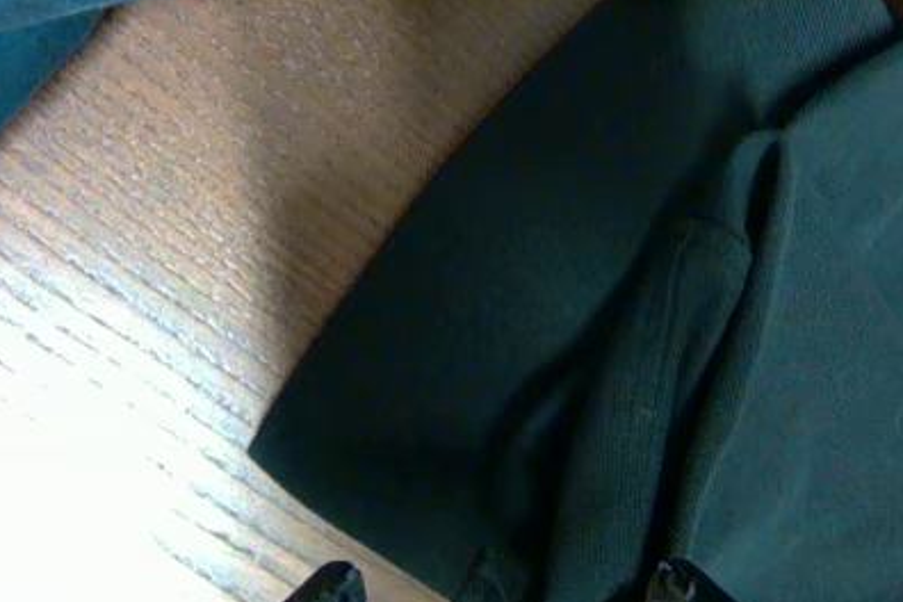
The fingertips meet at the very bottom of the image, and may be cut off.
The distance separating the plain black garment at pixel (781,324) from the fingertips is 14 centimeters.
